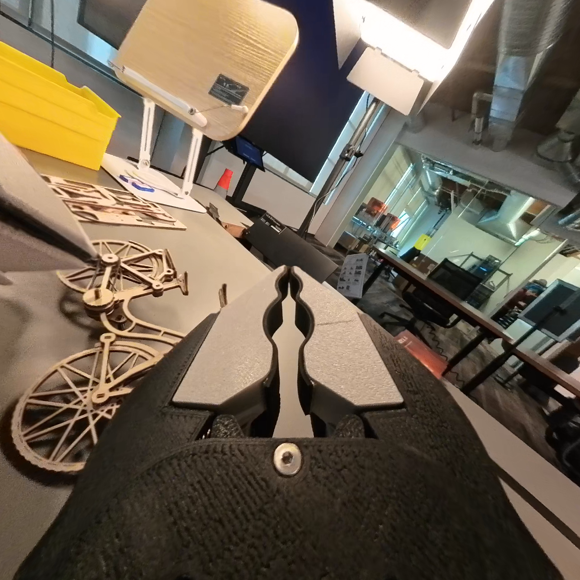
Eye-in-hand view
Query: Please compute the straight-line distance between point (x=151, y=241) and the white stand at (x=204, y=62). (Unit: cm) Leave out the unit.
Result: 36.1
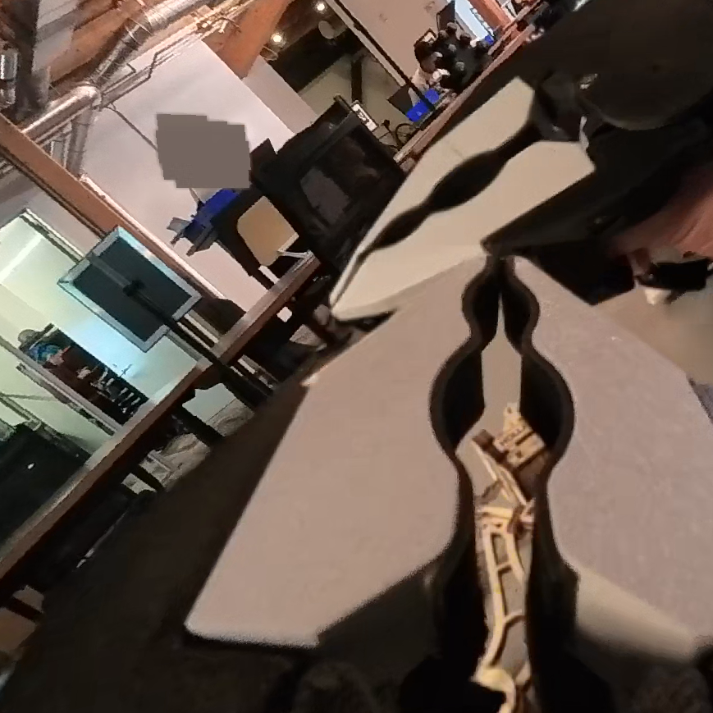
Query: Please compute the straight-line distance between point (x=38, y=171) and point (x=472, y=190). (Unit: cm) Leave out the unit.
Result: 544.6
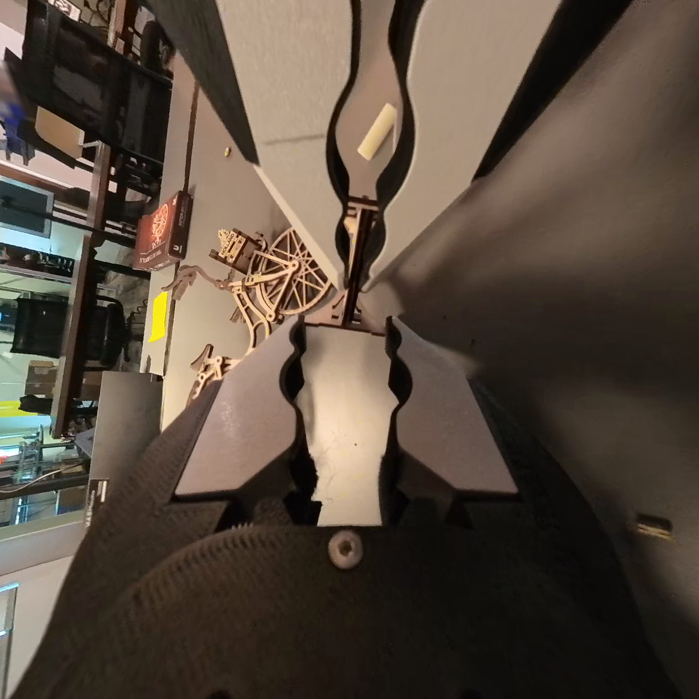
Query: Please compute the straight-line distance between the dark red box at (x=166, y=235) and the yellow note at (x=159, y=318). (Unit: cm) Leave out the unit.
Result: 14.0
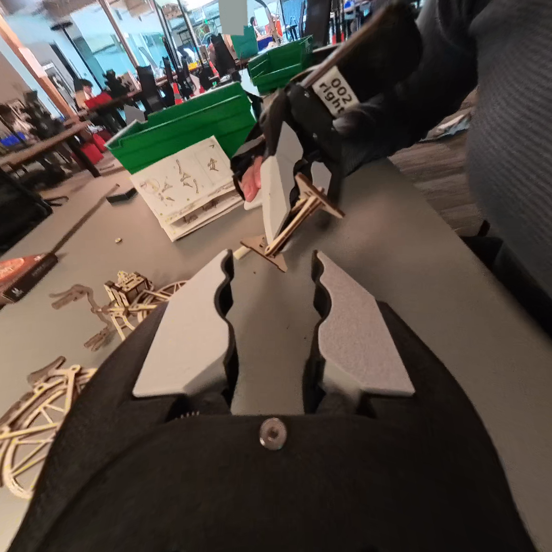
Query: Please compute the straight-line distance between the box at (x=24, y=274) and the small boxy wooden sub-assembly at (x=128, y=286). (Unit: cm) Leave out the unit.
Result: 27.0
